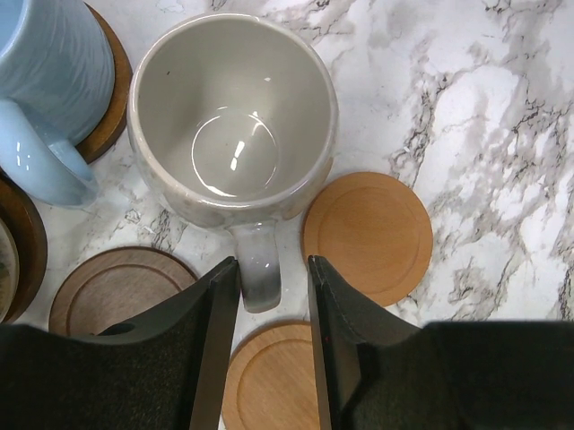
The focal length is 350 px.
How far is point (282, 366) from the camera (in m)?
0.219
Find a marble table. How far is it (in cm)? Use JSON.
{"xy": [485, 107], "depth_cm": 25.5}
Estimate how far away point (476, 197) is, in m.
0.251
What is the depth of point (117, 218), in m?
0.211
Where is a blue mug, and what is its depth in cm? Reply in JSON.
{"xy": [44, 81], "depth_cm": 14.2}
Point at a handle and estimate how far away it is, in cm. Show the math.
Position in the image: (258, 279)
Endpoints: (252, 229), (265, 310)
Size in pixels = √((265 - 252)² + (310 - 229)²) = 82 px
True size ≈ 3.5 cm
Depth = focal length × true size / size in pixels = 350 × 3.5 / 82 = 14.9 cm
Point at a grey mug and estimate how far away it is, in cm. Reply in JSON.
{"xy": [232, 116], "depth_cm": 21.3}
